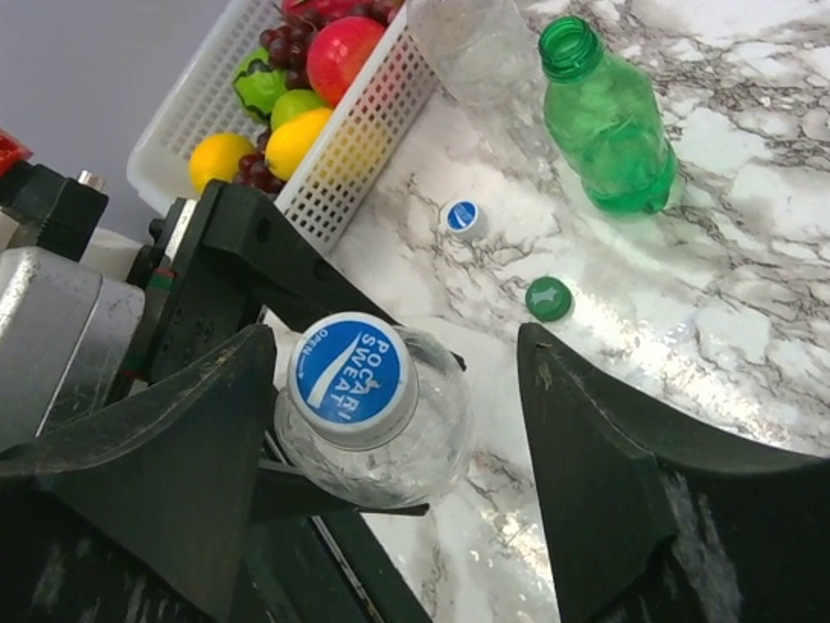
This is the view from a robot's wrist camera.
Which is farther from the gripper's fingertips, the green bottle or the white basket @ <378, 108>? -> The white basket.
Getting the blue-and-white cap @ <351, 375> to the green bottle means moving it which way on screen, right or left? -> Right.
Is the gripper located right or left of the green cap @ <547, 296> in the camera view? -> Left.
So if the arm pushes the gripper 0.07 m forward, do the fingertips end up past the green cap @ <547, 296> or not? -> No.
So to get the green cap @ <547, 296> to the blue-and-white cap @ <351, 375>, are we moving it closer to the camera or farther from the camera? -> Closer.
